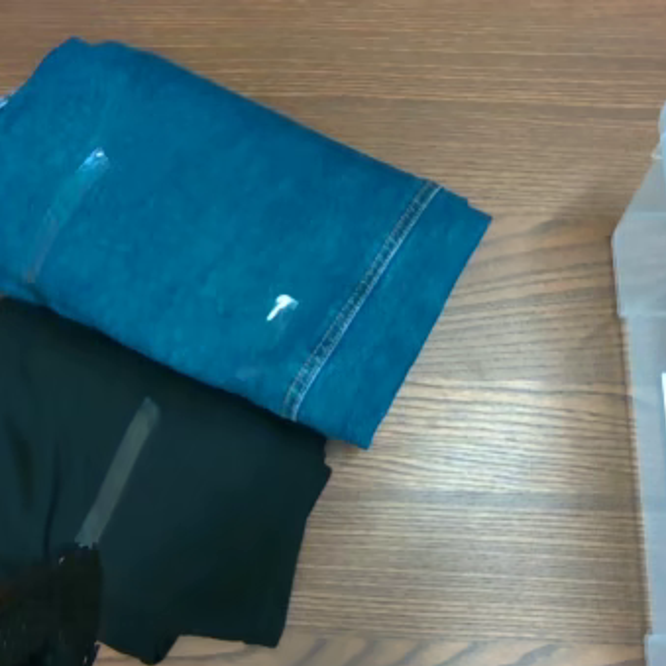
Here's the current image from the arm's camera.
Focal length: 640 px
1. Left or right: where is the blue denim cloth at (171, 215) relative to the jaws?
left
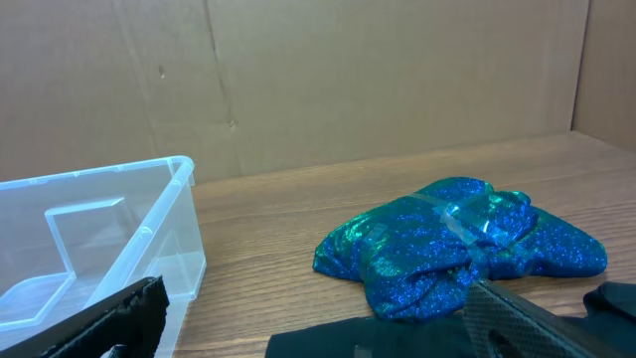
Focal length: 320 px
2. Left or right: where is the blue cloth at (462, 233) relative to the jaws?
right
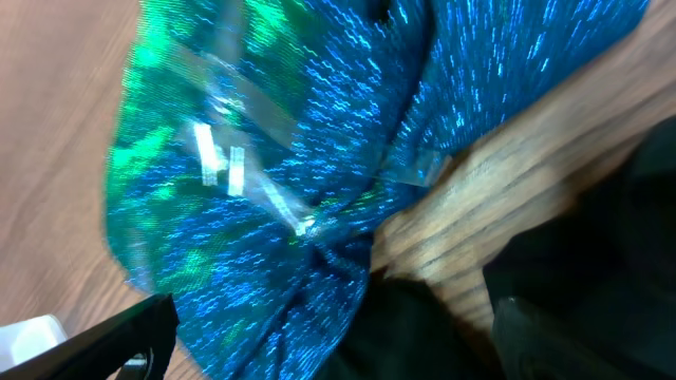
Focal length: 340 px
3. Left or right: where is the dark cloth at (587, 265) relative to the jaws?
right
